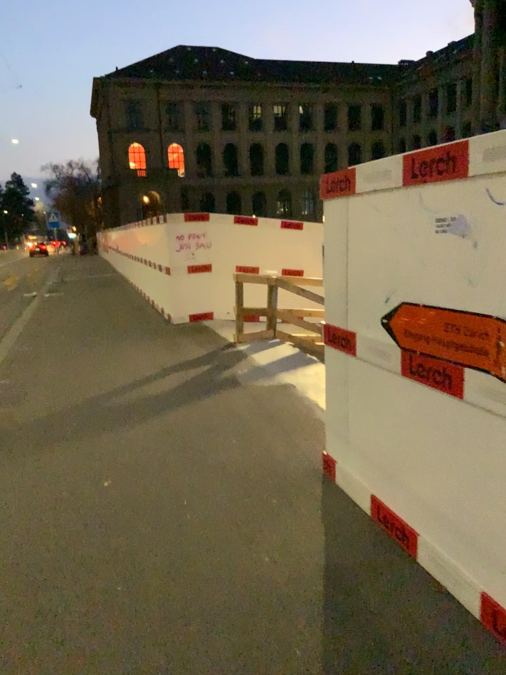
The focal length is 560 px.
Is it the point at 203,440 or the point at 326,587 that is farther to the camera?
the point at 203,440

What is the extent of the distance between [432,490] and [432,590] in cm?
46

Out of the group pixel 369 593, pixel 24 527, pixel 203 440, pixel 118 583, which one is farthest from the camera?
pixel 203 440

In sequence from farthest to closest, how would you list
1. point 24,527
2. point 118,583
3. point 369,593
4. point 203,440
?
point 203,440 > point 24,527 > point 118,583 > point 369,593

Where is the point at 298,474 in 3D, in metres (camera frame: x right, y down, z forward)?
(0.33, 1.04, 4.06)

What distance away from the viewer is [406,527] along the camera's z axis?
10.2 ft

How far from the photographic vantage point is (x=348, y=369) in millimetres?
3635

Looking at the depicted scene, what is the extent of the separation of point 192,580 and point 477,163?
7.86 ft

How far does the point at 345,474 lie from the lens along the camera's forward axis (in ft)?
12.1

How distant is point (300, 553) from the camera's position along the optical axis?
310 cm

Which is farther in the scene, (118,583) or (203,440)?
(203,440)

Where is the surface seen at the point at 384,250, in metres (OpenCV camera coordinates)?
(0.72, -0.43, 3.06)

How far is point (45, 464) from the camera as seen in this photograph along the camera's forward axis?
4520mm

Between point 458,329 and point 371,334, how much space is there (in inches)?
33.3

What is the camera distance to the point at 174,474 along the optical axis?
13.6 feet

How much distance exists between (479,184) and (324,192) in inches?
51.9

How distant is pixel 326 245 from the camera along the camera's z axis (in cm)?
361

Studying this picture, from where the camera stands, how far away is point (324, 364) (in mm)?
3875

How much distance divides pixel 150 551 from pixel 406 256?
2146mm

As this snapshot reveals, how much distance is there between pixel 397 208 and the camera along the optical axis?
2875 millimetres

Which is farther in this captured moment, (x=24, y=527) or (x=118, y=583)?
(x=24, y=527)

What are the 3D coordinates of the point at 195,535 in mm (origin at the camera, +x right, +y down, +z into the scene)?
(-337, 1214, 3328)

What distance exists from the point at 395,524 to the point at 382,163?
6.52 feet
